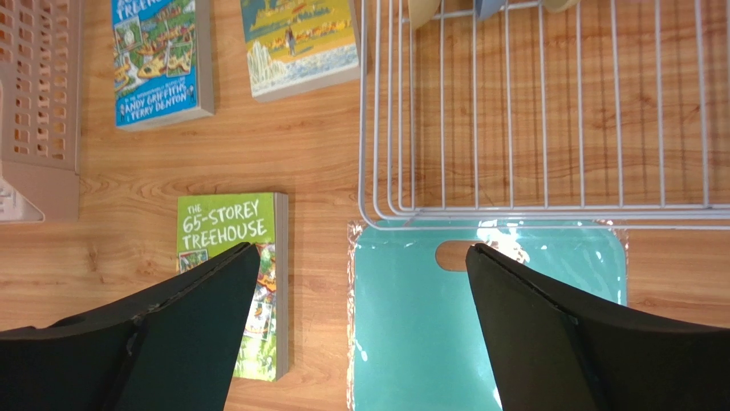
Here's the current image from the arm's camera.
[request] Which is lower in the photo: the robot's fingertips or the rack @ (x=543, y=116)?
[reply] The robot's fingertips
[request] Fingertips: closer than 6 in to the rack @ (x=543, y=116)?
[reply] No
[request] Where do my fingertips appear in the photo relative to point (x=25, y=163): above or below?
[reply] Below
